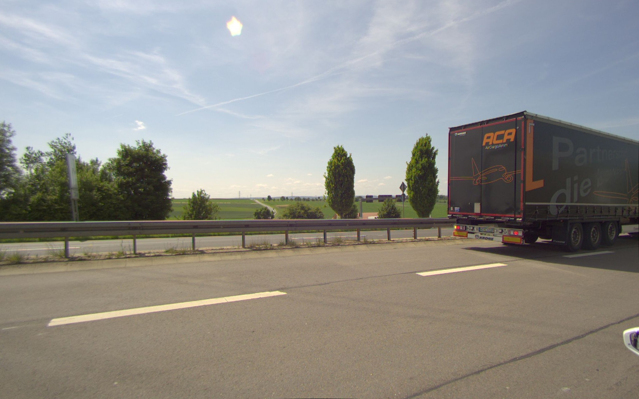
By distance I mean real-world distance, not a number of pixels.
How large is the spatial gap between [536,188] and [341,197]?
21.2 m

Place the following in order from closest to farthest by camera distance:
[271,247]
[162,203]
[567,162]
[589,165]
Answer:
[271,247] < [567,162] < [589,165] < [162,203]

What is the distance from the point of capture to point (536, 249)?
1044 centimetres

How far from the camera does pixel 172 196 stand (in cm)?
3919

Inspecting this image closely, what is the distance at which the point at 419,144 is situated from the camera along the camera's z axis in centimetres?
3531

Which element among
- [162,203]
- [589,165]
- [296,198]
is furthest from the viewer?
[296,198]

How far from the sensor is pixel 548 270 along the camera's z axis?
7.38m

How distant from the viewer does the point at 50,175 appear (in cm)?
2979

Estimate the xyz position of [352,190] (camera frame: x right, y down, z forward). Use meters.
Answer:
(2.85, -1.05, 30.66)

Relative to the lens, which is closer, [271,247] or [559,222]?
[271,247]

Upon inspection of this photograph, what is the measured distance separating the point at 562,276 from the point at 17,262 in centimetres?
1079

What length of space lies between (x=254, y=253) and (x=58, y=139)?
1589 inches

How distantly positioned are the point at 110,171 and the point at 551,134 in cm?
3776

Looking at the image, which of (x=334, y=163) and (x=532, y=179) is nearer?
(x=532, y=179)

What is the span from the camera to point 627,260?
881 centimetres

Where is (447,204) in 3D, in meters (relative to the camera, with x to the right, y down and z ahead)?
(4.34, 0.09, 11.34)

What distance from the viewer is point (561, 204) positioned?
10112mm

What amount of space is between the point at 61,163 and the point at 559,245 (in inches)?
1502

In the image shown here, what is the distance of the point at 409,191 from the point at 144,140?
1176 inches

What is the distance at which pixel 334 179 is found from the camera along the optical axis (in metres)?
31.2

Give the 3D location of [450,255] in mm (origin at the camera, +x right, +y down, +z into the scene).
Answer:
(3548, 1421, 9025)

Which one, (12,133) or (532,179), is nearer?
(532,179)

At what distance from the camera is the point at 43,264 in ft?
21.1
